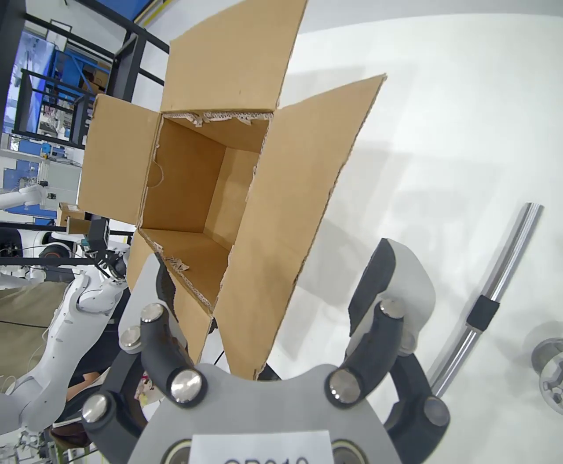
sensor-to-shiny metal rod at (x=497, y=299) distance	20.1 centimeters.
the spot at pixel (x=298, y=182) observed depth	14.7 centimeters.
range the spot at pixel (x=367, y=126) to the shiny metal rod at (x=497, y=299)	26.0 centimeters.
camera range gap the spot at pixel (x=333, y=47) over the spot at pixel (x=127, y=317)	25.1 centimeters.
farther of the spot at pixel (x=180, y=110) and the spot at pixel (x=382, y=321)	The spot at pixel (x=180, y=110).
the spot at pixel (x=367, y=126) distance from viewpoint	29.8 centimeters.
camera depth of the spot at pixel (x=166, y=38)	243.9 centimeters.
